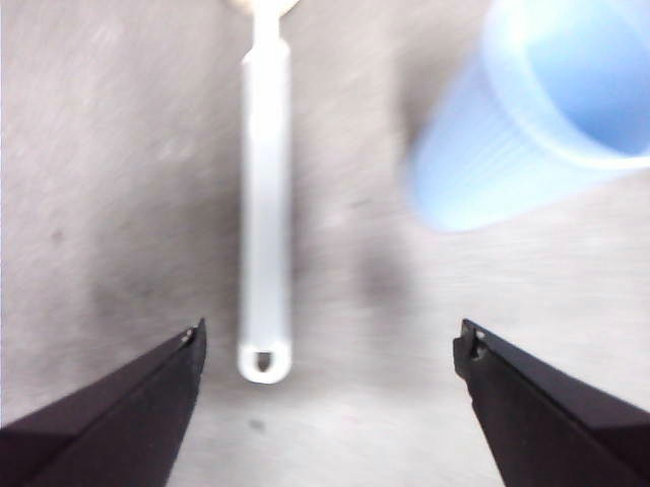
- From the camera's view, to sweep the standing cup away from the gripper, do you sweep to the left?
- no
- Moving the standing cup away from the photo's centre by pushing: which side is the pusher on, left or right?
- left
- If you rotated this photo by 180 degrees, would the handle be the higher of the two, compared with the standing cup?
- yes
